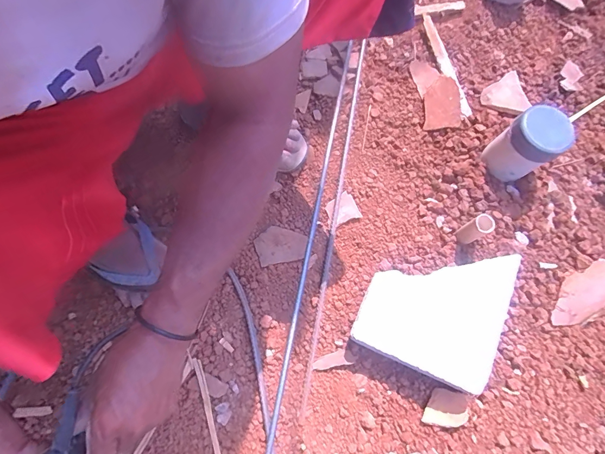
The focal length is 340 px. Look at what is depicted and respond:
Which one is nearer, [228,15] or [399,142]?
[228,15]

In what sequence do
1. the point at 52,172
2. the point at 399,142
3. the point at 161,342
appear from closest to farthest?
1. the point at 52,172
2. the point at 161,342
3. the point at 399,142

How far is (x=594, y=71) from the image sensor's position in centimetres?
74.8

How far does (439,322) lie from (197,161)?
1.354 feet

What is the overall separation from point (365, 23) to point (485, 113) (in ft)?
1.471

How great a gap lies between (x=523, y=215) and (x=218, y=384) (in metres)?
0.609

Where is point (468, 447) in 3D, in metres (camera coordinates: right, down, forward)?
(0.247, 0.327, 0.510)

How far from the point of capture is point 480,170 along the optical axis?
0.650 meters

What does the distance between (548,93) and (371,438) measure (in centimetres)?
75.9

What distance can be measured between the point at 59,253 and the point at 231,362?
355mm

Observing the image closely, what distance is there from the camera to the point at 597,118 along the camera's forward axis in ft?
2.349

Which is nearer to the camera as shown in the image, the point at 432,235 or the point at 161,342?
the point at 161,342

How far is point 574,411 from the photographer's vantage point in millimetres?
531

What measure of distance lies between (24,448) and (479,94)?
88.2 cm

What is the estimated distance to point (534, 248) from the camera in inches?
23.89

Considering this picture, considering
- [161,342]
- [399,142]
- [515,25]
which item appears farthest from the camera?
[515,25]

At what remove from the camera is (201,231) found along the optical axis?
1.060 feet

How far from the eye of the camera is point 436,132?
0.698 meters

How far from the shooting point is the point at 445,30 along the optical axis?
75.8 centimetres

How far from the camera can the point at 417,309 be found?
0.523 m

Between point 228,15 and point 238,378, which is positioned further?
point 238,378

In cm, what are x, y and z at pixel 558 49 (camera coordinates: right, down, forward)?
(56.9, -39.4, 76.3)

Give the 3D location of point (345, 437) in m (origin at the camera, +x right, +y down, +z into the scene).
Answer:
(0.066, 0.321, 0.523)
